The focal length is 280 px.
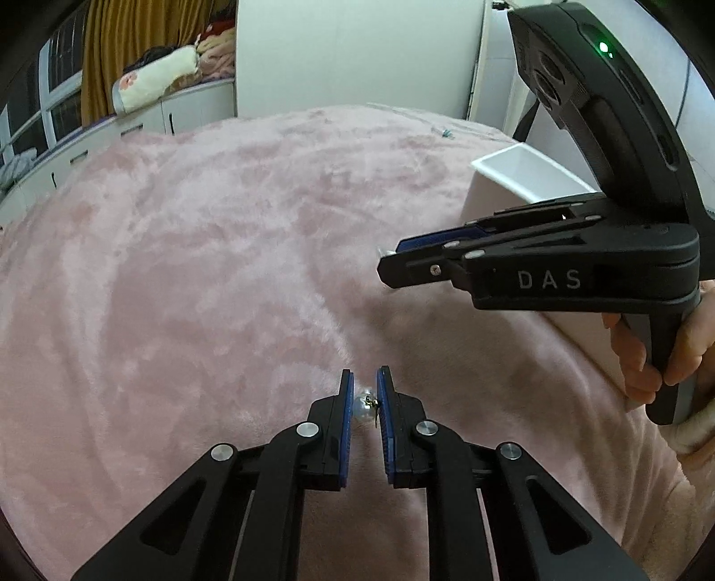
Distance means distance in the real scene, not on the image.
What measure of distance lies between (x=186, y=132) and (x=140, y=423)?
558mm

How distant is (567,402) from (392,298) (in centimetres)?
17.3

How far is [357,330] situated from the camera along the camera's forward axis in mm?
185

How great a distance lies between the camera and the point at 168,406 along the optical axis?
0.116 metres

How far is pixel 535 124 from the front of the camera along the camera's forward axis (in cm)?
124.1

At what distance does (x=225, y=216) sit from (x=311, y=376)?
0.170 m

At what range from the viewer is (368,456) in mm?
134

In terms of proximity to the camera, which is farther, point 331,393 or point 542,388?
point 542,388

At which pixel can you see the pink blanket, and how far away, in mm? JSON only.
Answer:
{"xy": [200, 276], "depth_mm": 173}

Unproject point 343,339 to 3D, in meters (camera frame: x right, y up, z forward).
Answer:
(-0.011, -0.020, 0.179)

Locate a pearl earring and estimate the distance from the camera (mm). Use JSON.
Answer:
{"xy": [363, 408], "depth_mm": 117}

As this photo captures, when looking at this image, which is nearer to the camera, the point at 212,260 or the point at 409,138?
the point at 212,260

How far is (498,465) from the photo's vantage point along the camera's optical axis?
62 millimetres

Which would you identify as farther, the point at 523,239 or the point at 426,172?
the point at 426,172

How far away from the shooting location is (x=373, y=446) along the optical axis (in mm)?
139

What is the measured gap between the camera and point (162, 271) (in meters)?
0.168

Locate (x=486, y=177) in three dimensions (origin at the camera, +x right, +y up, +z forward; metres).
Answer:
(0.106, 0.110, 0.194)

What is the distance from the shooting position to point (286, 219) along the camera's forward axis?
0.784 ft

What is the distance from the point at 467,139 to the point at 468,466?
61.4cm

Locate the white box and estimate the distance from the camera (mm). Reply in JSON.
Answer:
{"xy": [523, 179], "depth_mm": 293}
